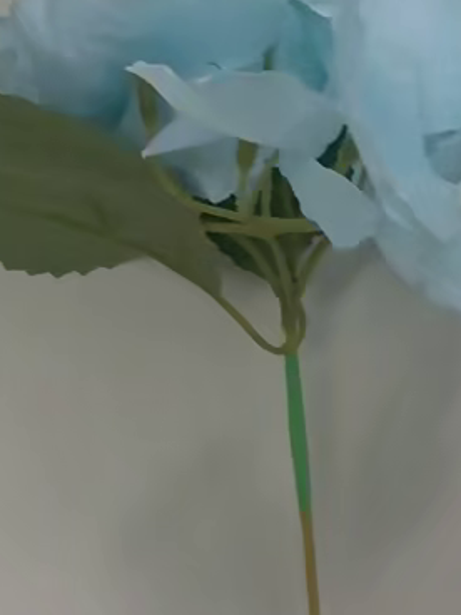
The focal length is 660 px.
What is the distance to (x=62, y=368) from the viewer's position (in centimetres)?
19.4

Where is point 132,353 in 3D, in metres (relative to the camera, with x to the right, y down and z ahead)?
(-0.029, 0.014, 0.198)

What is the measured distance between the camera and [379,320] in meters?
0.214

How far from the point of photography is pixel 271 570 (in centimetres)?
21.2

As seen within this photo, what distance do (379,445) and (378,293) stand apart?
5.0cm

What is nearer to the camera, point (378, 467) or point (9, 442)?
point (9, 442)

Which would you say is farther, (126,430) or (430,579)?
(430,579)

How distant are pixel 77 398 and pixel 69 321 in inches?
0.91

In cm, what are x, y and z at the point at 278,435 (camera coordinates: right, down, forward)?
(1.5, 4.0, 20.9)

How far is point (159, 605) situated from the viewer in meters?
0.205

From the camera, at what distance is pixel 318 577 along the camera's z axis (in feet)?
0.706

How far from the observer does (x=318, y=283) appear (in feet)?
0.683

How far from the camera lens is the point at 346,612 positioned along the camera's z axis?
21.8 centimetres

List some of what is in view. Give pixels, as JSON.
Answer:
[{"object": "broad serrated leaf", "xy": [10, 174]}]

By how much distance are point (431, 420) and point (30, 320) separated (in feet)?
0.435

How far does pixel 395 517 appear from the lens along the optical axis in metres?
0.220

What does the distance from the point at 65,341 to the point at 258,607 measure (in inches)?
4.09
